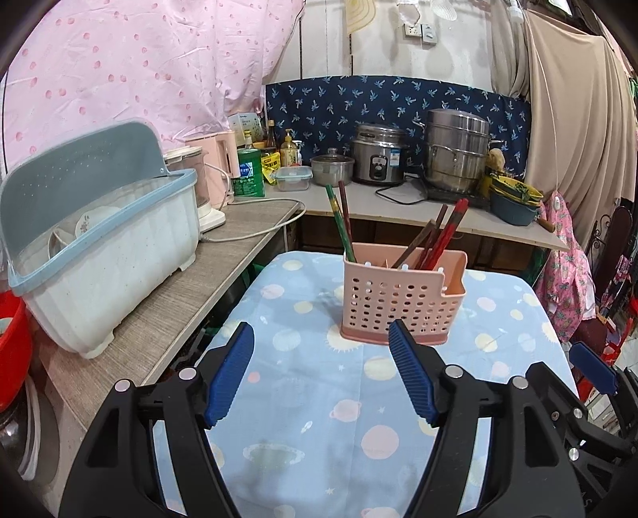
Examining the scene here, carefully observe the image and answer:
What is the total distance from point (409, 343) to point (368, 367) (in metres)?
0.274

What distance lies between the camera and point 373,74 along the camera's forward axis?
1015mm

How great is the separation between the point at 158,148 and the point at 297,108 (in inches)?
37.27

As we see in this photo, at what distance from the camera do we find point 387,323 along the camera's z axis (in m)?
0.353

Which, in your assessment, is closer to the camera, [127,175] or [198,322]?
[198,322]

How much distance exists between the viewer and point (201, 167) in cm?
57.9

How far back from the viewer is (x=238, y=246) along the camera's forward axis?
1.728 ft

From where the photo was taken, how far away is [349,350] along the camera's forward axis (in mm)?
364

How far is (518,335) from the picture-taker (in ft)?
1.111

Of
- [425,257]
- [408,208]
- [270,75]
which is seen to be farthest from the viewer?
[270,75]

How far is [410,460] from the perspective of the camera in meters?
0.205

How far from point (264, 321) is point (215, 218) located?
1.120ft

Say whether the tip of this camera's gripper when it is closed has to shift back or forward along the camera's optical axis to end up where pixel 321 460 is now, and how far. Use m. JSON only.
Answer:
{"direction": "forward", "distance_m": 0.087}

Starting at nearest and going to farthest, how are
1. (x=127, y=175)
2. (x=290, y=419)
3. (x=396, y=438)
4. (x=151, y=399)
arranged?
(x=151, y=399) < (x=396, y=438) < (x=290, y=419) < (x=127, y=175)

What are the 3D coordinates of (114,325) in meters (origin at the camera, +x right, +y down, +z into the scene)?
(-0.323, 0.105, 0.273)

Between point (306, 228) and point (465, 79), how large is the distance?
47.33 inches

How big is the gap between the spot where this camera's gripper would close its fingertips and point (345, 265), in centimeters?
19.6

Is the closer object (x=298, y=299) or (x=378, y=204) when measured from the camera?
(x=298, y=299)

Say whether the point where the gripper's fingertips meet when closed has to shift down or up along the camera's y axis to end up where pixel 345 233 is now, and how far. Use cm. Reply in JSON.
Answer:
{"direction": "up", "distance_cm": 6.9}

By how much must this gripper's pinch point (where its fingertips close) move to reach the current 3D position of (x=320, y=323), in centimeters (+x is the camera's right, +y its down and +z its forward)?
(0.2, 7.9, 28.5)

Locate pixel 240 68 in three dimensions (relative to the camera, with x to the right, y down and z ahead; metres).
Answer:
(-0.363, -0.863, 0.826)

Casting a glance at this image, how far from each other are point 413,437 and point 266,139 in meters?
1.392

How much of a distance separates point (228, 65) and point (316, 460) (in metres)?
1.292

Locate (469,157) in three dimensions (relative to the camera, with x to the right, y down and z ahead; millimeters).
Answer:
(556, -375, 734)

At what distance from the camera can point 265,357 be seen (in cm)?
35.5

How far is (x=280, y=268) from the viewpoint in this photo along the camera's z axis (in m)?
0.564

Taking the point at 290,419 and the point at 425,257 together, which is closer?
the point at 290,419
